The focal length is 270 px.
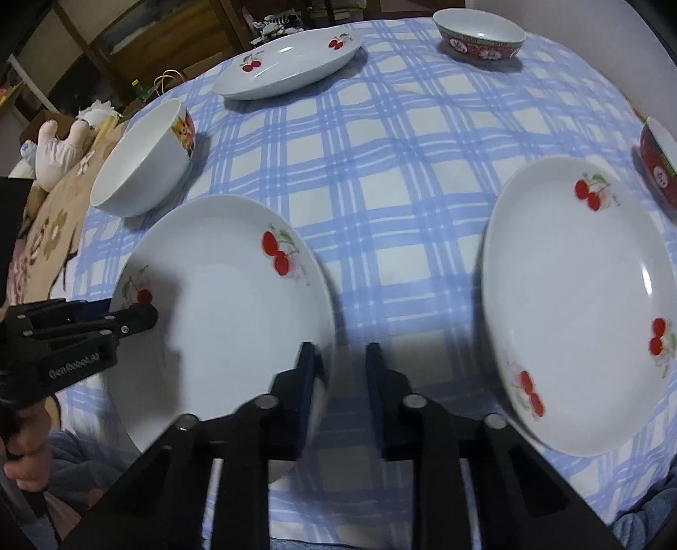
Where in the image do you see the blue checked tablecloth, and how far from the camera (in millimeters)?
(398, 168), 169 millimeters

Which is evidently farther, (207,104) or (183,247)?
(207,104)

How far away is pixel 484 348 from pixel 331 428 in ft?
0.303

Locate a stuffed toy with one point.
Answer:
(63,146)

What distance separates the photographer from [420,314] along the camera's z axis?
0.137 metres

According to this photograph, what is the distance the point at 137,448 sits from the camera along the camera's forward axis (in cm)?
11.9

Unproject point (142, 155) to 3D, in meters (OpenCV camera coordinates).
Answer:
(-0.227, -0.141, 0.227)

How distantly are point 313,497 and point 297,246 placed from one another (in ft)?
0.473

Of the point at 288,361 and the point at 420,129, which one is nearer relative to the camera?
the point at 288,361

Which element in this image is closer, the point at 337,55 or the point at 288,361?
the point at 288,361

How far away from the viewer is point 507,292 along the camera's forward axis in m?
0.122

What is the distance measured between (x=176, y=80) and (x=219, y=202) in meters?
1.027

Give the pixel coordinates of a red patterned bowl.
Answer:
[480, 37]

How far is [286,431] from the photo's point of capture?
6.7 cm

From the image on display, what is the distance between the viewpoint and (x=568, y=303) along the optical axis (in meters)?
0.116

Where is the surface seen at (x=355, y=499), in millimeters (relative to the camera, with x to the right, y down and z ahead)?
(9, 126, 111)

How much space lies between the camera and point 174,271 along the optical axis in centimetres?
17.7

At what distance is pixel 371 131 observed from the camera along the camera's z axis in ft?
0.606

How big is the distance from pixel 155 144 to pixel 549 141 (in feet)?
1.051

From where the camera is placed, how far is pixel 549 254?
0.413 ft
